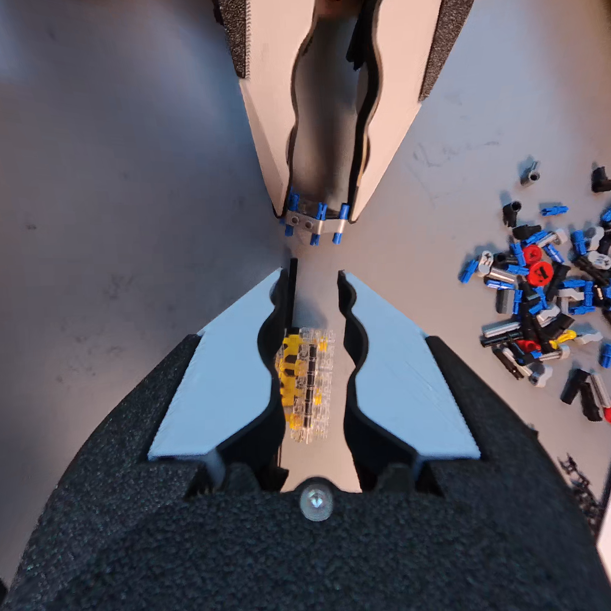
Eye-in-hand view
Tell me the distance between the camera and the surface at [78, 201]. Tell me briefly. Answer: It's 0.201 m away.
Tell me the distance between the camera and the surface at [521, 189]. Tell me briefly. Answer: It's 0.196 m away.
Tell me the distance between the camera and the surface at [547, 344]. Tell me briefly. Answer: It's 0.185 m away.
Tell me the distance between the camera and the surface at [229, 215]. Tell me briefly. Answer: It's 0.200 m away.
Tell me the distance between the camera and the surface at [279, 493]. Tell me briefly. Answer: It's 0.053 m away.
